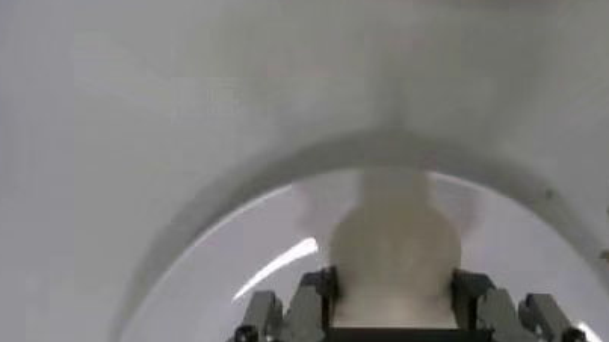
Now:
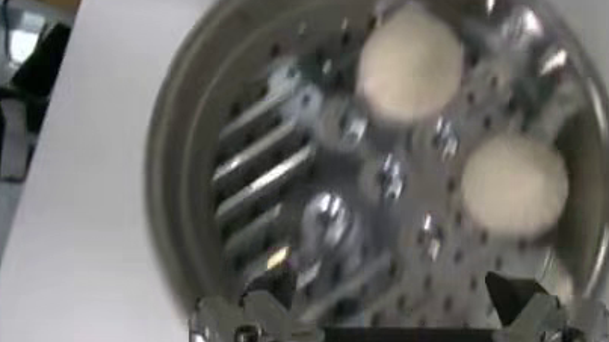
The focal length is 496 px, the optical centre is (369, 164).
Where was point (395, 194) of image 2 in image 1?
out of view
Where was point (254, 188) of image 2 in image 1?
out of view
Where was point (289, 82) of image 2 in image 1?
out of view
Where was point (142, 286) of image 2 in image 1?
out of view
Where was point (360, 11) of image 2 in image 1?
out of view
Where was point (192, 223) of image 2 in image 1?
out of view
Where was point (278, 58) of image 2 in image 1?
out of view
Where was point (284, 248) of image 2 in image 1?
out of view
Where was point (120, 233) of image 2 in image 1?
out of view
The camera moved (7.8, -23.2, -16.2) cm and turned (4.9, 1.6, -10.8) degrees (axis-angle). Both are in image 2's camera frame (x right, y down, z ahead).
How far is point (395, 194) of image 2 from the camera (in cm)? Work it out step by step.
Same point in image 1: out of view, so can't triangulate
Depth by eye: about 37.5 cm
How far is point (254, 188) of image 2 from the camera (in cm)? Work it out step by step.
Same point in image 1: out of view, so can't triangulate
Depth by eye: about 35.8 cm
